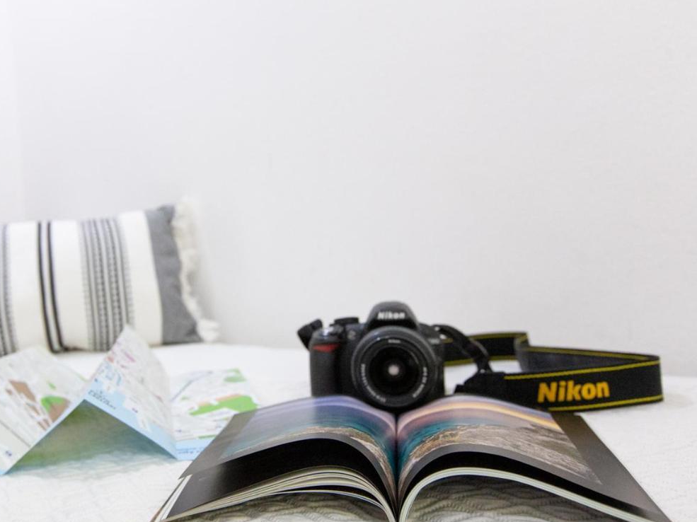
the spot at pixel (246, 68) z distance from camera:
132cm.
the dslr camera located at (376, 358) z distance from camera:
81cm.
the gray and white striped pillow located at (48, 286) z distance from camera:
127cm.
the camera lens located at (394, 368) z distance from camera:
80cm.
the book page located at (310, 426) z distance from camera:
68cm.
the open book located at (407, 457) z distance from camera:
65cm.
